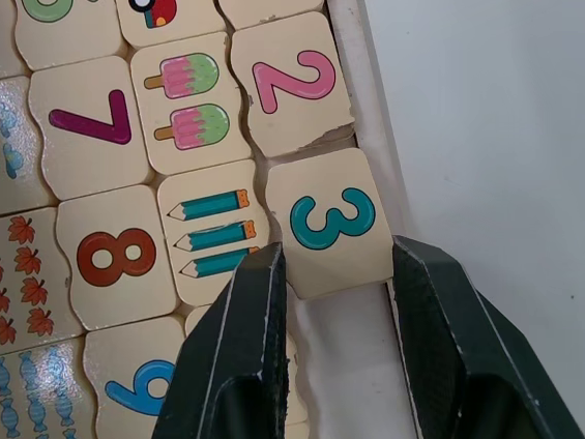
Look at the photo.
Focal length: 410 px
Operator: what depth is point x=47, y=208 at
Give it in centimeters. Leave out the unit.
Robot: 10.9
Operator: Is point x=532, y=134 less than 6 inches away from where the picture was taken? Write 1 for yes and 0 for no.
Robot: 1
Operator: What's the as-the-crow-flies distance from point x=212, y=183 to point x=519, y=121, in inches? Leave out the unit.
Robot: 3.5
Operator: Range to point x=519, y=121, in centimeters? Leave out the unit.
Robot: 11.4
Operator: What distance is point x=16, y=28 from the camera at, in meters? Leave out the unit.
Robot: 0.111
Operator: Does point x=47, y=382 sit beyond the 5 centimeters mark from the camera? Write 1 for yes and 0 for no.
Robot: 1
